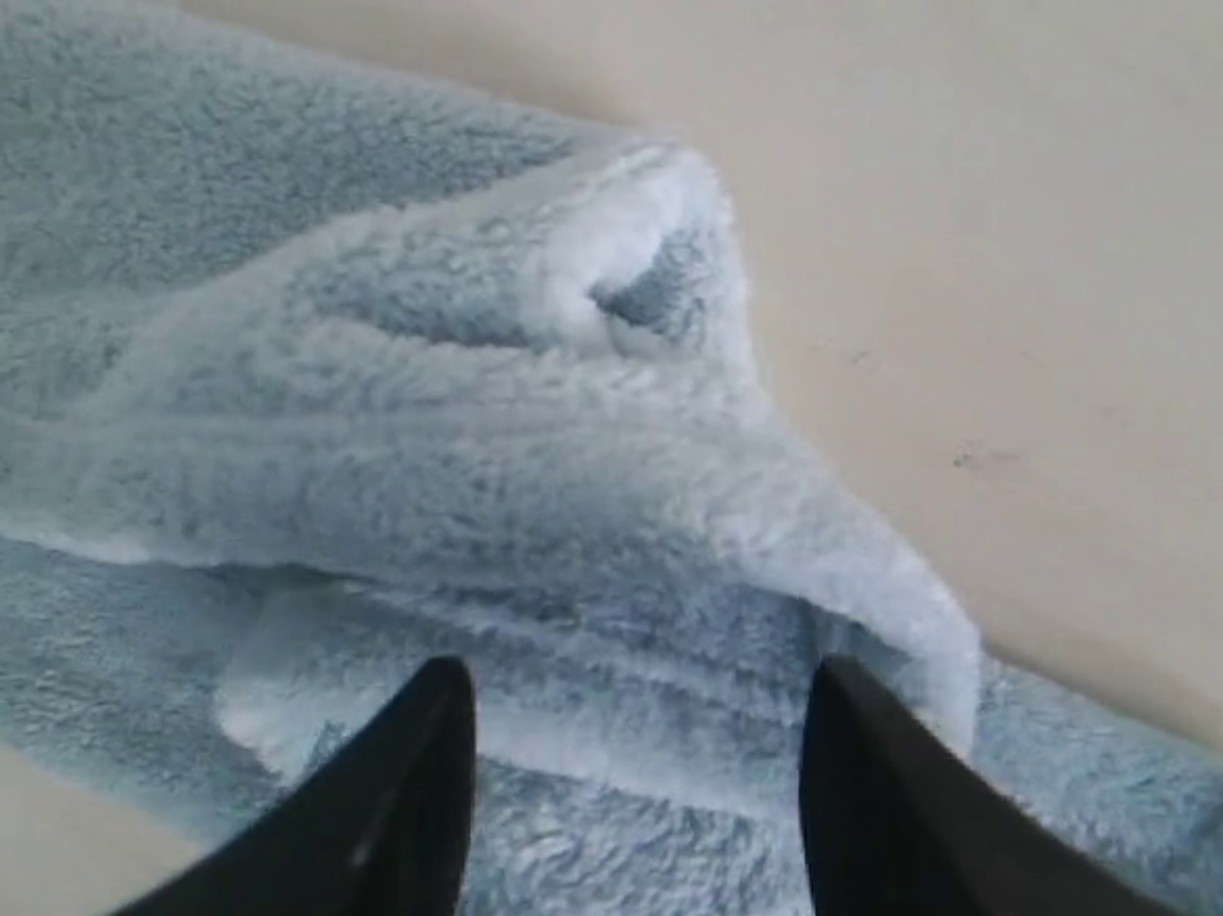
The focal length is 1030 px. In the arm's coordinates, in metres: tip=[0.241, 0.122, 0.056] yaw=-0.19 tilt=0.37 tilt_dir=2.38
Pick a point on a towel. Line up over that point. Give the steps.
Towel: pixel (371, 381)
Where the gripper would land: (715, 638)
Error right in the image ≈ -0.041 m
Error up in the image ≈ 0.038 m
Image right, in the arm's axes = (cos(yaw), sin(yaw)) = (cos(-0.19), sin(-0.19)) = (0.982, -0.189)
Image up, in the arm's axes = (-sin(yaw), cos(yaw)) = (0.189, 0.982)
Move = error right × image right + error up × image up = -0.041 × (0.982, -0.189) + 0.038 × (0.189, 0.982) = (-0.033, 0.045) m
Goal = tip + move = (0.241, 0.122) + (-0.033, 0.045) = (0.208, 0.167) m
Distance to move = √((-0.033)² + 0.045²) = 0.056 m
Lined up already (within 0.02 m)? 0.056 ≥ 0.02, so no
